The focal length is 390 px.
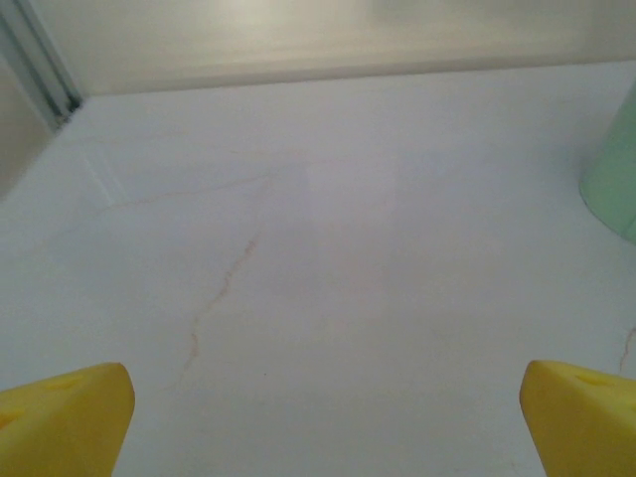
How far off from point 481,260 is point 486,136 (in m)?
0.133

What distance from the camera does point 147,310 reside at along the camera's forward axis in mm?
217

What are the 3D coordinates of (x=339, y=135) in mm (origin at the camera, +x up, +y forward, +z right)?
(85, 326, 17)

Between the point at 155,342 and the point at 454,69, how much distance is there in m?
0.401

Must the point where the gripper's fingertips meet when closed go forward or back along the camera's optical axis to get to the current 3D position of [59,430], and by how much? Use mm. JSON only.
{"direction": "back", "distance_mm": 23}

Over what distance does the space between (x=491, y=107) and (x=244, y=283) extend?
265 mm

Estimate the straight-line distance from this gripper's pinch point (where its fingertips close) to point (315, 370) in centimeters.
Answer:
9.7

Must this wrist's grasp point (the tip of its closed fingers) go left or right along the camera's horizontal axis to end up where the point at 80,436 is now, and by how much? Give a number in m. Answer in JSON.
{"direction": "left", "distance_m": 0.049}

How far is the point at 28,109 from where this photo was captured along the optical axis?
0.415 meters

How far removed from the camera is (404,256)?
0.757 feet

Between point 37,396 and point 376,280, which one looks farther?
point 376,280

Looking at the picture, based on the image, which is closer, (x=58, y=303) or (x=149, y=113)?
(x=58, y=303)

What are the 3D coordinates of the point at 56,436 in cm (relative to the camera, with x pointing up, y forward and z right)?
(-3.6, 7.0, -4.7)

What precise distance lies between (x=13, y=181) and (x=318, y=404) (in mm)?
311

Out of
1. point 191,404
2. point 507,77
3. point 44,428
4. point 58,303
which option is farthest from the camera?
point 507,77

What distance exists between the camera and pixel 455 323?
0.651ft

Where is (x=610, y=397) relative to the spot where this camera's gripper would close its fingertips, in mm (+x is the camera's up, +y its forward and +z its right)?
(6, -23, 52)

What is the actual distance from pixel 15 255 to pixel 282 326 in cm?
19.2

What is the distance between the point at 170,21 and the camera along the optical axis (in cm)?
39.8

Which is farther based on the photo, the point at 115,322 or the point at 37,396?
the point at 115,322

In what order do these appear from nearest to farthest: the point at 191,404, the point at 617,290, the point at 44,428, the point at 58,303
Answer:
the point at 44,428, the point at 191,404, the point at 617,290, the point at 58,303

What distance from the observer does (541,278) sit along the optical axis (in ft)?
0.700

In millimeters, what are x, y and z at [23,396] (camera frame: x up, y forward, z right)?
(-30, 75, -57)

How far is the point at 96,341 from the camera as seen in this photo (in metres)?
0.206

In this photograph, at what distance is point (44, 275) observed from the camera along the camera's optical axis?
0.241m

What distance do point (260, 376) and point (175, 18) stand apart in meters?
0.377

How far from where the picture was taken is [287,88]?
392mm
